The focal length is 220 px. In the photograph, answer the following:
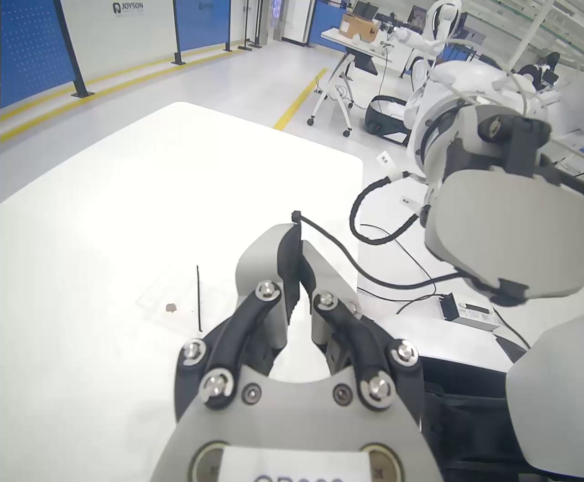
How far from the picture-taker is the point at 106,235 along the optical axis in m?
0.316

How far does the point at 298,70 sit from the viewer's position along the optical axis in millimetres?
3604

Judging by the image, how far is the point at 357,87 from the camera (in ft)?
11.582

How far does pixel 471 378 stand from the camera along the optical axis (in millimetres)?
539

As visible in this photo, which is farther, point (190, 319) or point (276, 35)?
point (276, 35)

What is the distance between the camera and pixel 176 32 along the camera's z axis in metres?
2.492

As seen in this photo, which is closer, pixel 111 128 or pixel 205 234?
pixel 205 234

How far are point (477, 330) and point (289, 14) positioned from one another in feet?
22.533

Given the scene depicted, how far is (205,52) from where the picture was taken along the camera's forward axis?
3.283 m

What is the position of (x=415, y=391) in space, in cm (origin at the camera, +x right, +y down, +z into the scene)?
(3.6, 4.6, 6.4)

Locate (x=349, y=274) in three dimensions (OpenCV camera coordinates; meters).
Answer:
(0.090, 0.057, 0.375)

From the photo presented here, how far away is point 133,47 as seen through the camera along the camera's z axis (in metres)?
2.076

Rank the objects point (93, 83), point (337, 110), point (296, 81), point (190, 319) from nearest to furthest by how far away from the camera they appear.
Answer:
point (190, 319) → point (93, 83) → point (337, 110) → point (296, 81)

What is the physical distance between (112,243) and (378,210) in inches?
65.78

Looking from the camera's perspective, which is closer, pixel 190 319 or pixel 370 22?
pixel 190 319

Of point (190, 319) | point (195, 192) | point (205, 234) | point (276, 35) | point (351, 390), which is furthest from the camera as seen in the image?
point (276, 35)

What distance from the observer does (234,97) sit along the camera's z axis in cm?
242.1

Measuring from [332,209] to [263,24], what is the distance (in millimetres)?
5753

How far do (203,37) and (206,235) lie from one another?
414.6 cm

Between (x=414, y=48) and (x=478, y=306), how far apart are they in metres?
2.148

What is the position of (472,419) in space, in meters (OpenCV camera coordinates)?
(0.396, 0.407, 0.451)

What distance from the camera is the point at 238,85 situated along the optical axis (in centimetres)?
267.5

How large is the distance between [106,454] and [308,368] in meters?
0.212
